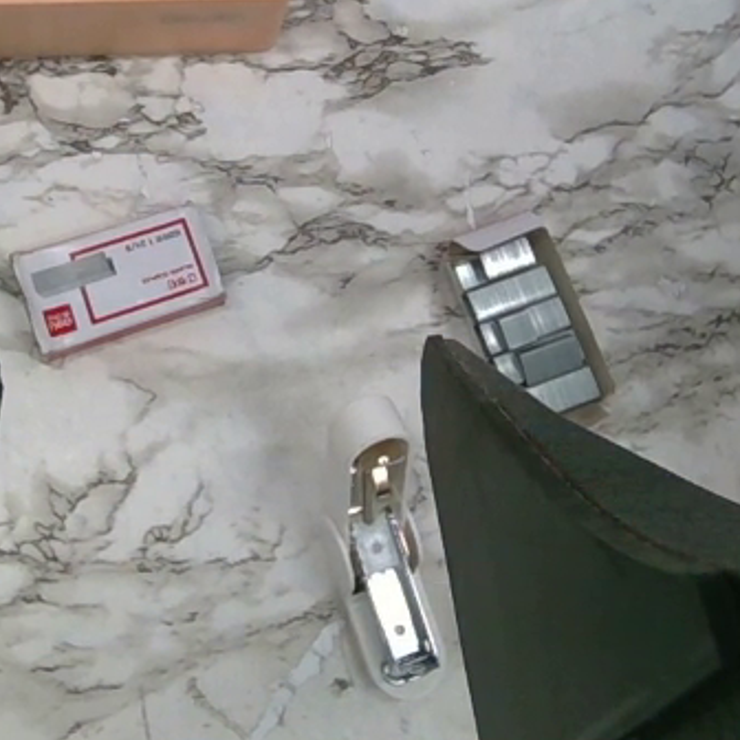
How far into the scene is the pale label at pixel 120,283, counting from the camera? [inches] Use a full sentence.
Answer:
Along the camera's viewing axis, the pale label at pixel 120,283 is 13.2 inches out.
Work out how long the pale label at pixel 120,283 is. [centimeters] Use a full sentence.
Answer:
The actual length of the pale label at pixel 120,283 is close to 6.7 centimeters.
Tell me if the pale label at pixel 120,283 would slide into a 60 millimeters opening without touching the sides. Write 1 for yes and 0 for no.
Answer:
1
